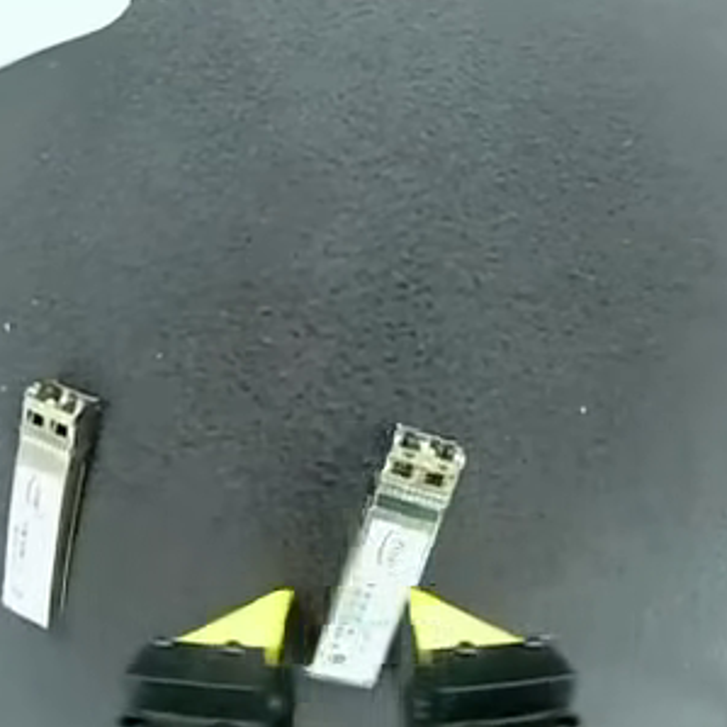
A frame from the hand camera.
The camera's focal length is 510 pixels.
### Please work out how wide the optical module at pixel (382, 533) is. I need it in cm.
Close to 1.5 cm.

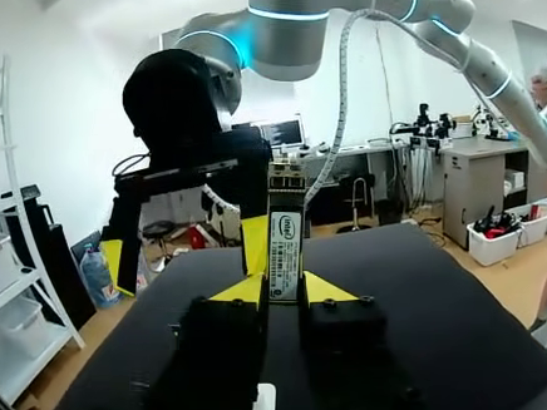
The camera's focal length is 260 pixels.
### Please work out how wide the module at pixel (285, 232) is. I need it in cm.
Close to 1.3 cm.

